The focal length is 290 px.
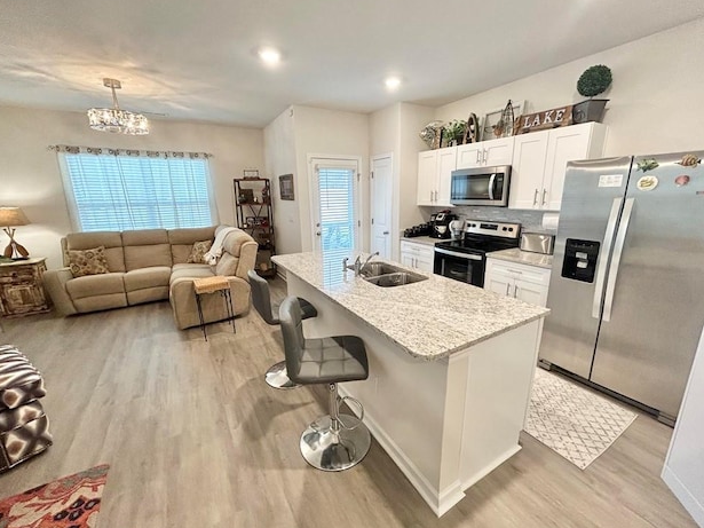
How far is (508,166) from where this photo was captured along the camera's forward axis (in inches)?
117

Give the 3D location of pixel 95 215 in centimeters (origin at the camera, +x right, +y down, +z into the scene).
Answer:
(-397, -74, 459)

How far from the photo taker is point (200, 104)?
12.9ft

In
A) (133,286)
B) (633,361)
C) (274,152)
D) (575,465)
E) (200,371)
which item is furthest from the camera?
(274,152)

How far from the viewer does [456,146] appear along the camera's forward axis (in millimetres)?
3557

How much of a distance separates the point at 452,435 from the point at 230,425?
1.49 meters

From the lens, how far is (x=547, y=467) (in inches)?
63.9

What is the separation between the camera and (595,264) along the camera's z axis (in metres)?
2.12

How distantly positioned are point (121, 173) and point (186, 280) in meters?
2.68

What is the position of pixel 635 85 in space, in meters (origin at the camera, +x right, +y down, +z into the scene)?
(2.30, -1.44, 2.31)

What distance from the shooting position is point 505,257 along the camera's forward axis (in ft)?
9.16

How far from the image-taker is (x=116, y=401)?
227cm

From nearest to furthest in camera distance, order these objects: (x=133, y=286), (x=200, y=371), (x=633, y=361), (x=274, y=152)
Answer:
(x=633, y=361) → (x=200, y=371) → (x=133, y=286) → (x=274, y=152)

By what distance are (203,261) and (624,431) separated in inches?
201

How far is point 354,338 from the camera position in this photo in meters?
1.80

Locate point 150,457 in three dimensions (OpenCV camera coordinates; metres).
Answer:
(-1.20, 1.16, 1.77)

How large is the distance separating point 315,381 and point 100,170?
5.17 metres

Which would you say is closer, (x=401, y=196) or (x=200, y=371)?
(x=200, y=371)

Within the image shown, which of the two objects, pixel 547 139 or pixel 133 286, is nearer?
pixel 547 139

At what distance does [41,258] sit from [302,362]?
15.7ft

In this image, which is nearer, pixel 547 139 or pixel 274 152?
pixel 547 139

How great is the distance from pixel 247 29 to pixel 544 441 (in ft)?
11.3

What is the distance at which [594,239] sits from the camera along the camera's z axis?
6.91ft
